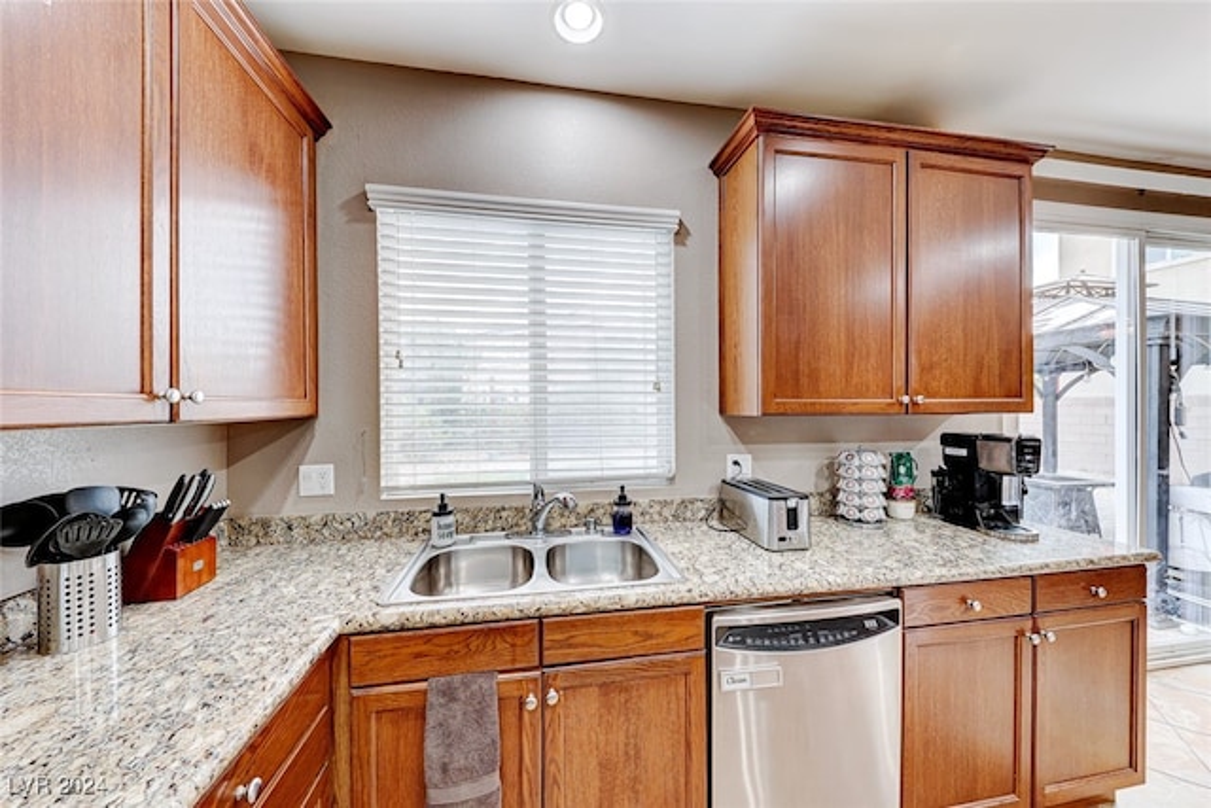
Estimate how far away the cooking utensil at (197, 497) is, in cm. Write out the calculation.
Endpoints: (204, 468), (186, 519)
True size: about 13.8 cm
Size in pixels = sqrt((204 - 186)^2 + (519 - 468)^2) = 54 px
Focal length: about 500 px
Depth = focal length * true size / size in pixels = 500 * 13.8 / 54 = 127.8 cm
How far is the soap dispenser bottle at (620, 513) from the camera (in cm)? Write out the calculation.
Endpoints: (622, 484), (622, 535)
True size: about 18.4 cm
Size in pixels = 535 - 484 = 51 px
Depth = focal length * true size / size in pixels = 500 * 18.4 / 51 = 180.4 cm
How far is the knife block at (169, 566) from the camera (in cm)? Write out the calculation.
Endpoints: (122, 560), (216, 560)
True size: about 22.8 cm
Size in pixels = 216 - 122 = 94 px
Depth = focal length * true size / size in pixels = 500 * 22.8 / 94 = 121.3 cm
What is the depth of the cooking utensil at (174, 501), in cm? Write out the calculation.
Endpoints: (188, 474), (164, 520)
True size: about 12.8 cm
Size in pixels = sqrt((188 - 164)^2 + (520 - 474)^2) = 52 px
Depth = focal length * true size / size in pixels = 500 * 12.8 / 52 = 123.1 cm
